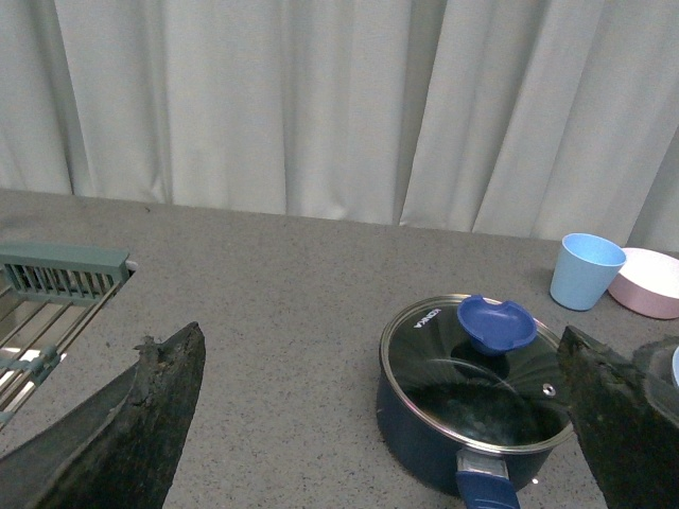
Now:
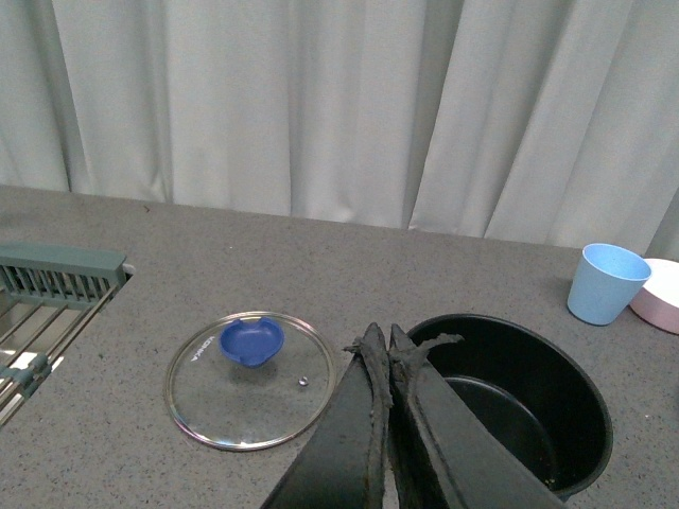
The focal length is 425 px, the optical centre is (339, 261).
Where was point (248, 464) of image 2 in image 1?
[249, 439]
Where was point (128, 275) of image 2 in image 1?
[131, 271]
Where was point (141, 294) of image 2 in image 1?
[144, 288]
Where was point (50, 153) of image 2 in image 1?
[53, 157]
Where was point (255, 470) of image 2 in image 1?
[255, 444]
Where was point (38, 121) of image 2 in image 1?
[42, 126]
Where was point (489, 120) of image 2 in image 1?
[473, 119]
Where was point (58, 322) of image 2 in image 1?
[63, 319]
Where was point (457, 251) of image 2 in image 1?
[446, 245]
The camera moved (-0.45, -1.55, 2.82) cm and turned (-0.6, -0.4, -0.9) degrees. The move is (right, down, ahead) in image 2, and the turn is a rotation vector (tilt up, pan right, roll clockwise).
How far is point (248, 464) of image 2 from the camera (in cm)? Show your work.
Match in image 1: (249, 439)
Lens distortion: small
Corrected for the turn = (249, 439) rotated by (0.6, 0.4, 0.9) degrees = (250, 432)
Shift in y = 432 − 464 = -32 px
Pixels from centre = 432 − 261 = 171 px
Depth = (focal length × move down − pixels from centre × move ahead) ÷ shift = (425 × (-1.55) − 171 × 2.82) ÷ (-32) = (-658.75 − 482.22) ÷ (-32) = -1140.97 ÷ (-32) = 35.7 cm
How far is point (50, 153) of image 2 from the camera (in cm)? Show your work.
Match in image 1: (53, 157)
Lens distortion: small
Corrected for the turn = (53, 157) rotated by (0.6, 0.4, 0.9) degrees = (58, 148)
Shift in x = 58 − 50 = 8 px, too small to triangulate
Depth ≈ 70.1 cm
